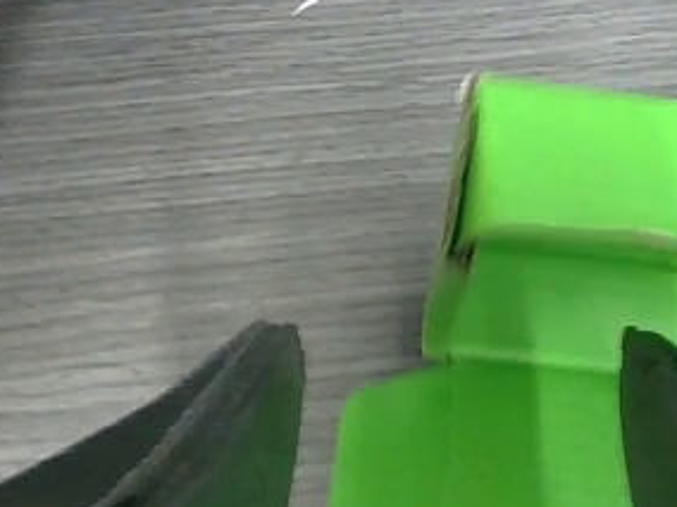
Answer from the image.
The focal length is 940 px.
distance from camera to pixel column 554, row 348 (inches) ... 7
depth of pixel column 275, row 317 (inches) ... 8
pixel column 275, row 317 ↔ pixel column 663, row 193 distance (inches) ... 4
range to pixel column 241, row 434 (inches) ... 4
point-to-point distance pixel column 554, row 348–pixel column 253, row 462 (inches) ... 3
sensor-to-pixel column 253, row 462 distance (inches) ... 5
